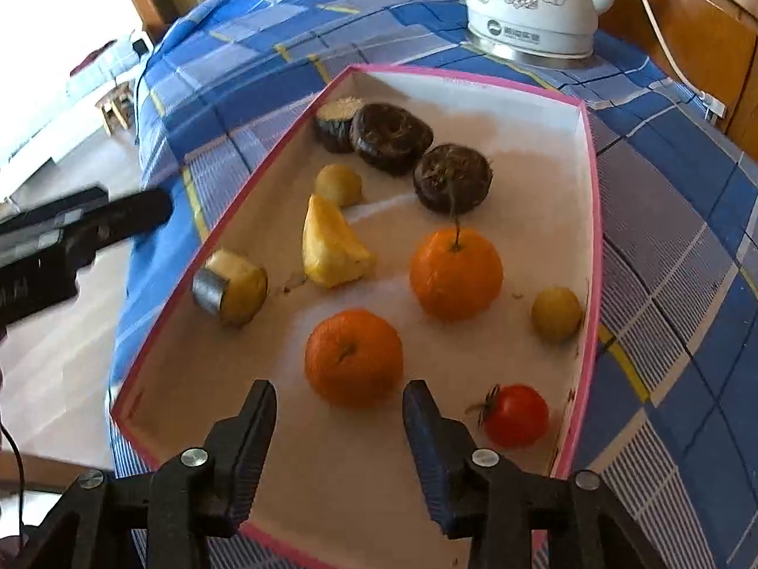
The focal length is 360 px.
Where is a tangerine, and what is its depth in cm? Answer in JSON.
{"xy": [353, 357], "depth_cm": 12.7}
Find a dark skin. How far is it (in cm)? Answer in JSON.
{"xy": [230, 287], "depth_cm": 16.0}
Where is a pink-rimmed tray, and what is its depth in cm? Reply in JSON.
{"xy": [592, 189], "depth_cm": 14.9}
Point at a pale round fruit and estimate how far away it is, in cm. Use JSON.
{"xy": [556, 314], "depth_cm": 13.3}
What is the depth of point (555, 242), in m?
0.168
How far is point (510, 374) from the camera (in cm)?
14.3
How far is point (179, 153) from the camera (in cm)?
27.4
